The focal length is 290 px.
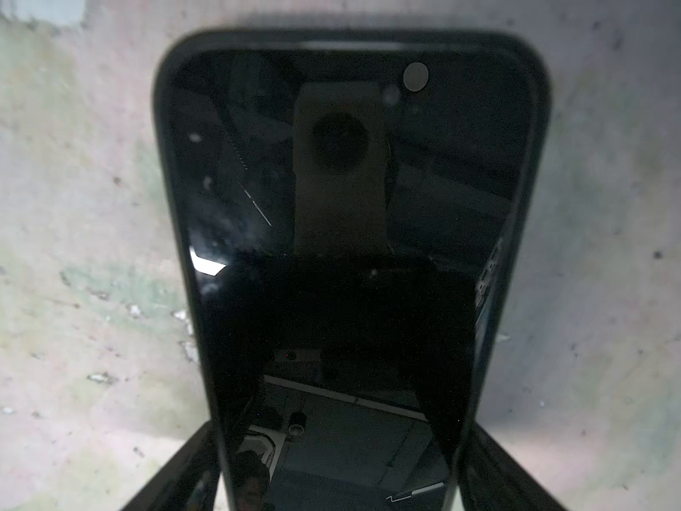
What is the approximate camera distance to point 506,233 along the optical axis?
2.89 inches

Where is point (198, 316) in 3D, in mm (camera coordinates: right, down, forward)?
(-39, 16, 76)

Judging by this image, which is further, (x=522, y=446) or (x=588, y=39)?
(x=522, y=446)

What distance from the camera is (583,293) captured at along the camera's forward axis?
81mm

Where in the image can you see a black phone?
(351, 222)

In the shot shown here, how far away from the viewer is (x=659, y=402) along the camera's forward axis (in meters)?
0.095

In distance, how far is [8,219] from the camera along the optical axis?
0.069 meters

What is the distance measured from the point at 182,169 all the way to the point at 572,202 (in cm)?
9.4

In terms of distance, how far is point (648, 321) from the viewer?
8.5 centimetres

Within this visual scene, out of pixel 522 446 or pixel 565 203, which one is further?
pixel 522 446

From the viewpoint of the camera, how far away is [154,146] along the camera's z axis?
66mm

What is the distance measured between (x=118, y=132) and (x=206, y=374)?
6.1cm

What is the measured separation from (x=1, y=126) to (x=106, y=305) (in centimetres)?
4.4

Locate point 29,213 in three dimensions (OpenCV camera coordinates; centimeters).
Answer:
(-7.6, -1.0, 6.9)

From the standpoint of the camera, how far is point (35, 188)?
0.067 metres

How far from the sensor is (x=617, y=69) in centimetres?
6.5

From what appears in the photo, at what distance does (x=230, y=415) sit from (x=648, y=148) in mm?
126
